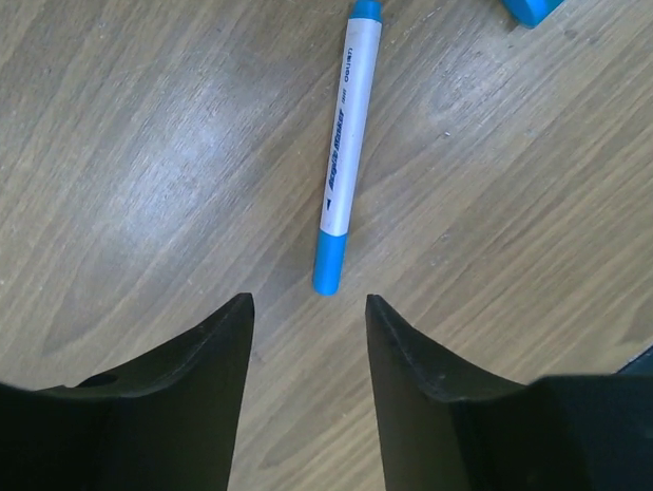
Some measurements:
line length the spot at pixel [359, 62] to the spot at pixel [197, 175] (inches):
3.3
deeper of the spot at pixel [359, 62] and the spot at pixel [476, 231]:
spot at pixel [476, 231]
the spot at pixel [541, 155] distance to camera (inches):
7.3
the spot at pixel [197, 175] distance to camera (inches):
7.1
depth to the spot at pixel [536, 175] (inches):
7.5
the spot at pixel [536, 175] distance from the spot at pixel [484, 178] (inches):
1.0
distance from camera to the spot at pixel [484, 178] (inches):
7.4
